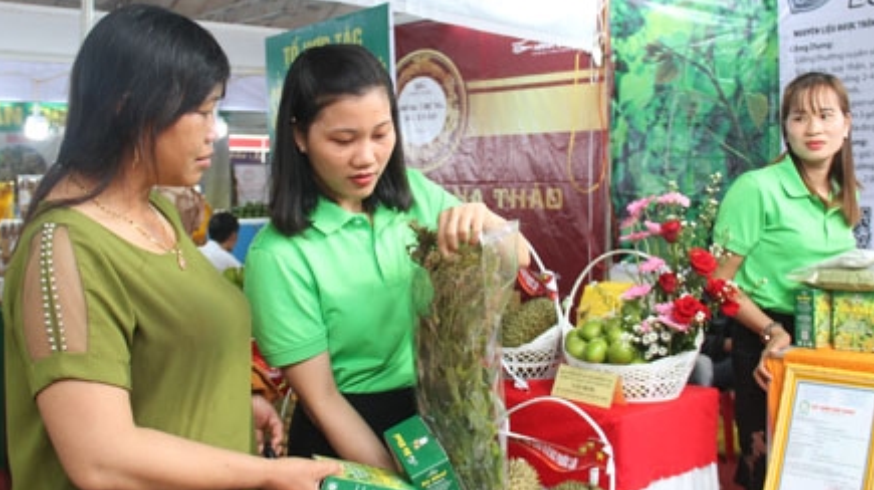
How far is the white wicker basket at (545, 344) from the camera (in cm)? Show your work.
Edges: (552, 271), (521, 389)
True size: about 29.1 cm
Apparent size = sqrt((552 - 521)^2 + (389 - 271)^2) = 122 px
Focal length: about 900 px
Distance = focal length * true size / apparent size = 900 * 29.1 / 122 = 214.7 cm
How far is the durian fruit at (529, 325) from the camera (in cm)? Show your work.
Edges: (500, 336), (555, 306)
True size: about 15.1 cm
Apparent size = sqrt((555 - 500)^2 + (336 - 306)^2) = 63 px
Distance = focal length * true size / apparent size = 900 * 15.1 / 63 = 215.7 cm
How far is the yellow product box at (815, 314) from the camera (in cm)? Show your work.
Edges: (812, 287), (812, 348)
True size: about 12.5 cm
Apparent size = 348 - 287 = 61 px
Distance = focal length * true size / apparent size = 900 * 12.5 / 61 = 184.4 cm
